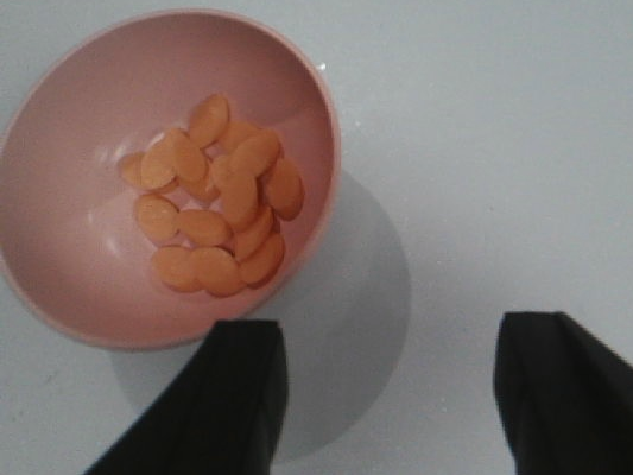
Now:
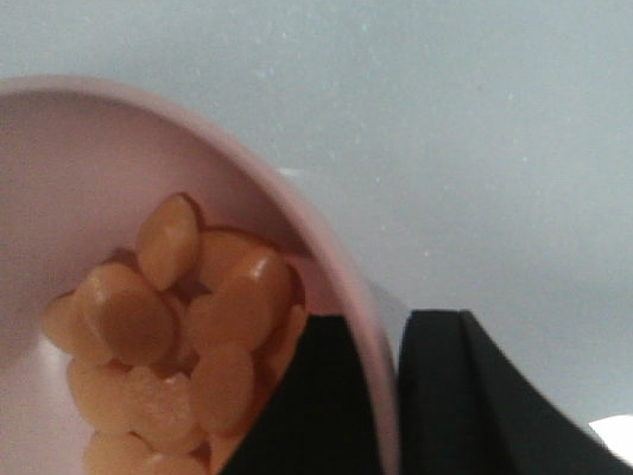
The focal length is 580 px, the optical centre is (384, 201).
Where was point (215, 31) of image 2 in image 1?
out of view
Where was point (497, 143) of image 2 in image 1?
[402, 54]
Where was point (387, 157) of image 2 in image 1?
[339, 61]
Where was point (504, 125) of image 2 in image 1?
[406, 46]
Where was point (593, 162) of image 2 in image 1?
[454, 65]
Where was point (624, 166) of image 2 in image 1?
[470, 67]
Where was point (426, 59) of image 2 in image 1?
[365, 12]
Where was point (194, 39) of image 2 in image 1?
out of view
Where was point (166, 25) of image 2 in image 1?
out of view
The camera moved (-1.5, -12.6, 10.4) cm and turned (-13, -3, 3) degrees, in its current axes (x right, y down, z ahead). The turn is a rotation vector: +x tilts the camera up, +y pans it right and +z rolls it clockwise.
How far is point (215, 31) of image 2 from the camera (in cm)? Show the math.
Same point in image 1: out of view, so can't triangulate
Estimated depth ≈ 18.9 cm
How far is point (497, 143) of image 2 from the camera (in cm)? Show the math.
Same point in image 1: (402, 54)
Lens distortion: small
With the camera's turn undone = (402, 54) rotated by (13, 3, -3) degrees = (423, -100)
Disparity in y = -100 − 143 = -243 px
Pixels from centre = -100 − 201 = -301 px
Depth = (focal length × move down − pixels from centre × move ahead) ÷ disparity = (580 × (-12.6) − (-301) × 10.4) ÷ (-243) = (-7308 − (-3130.4)) ÷ (-243) = -4177.6 ÷ (-243) = 17.2 cm
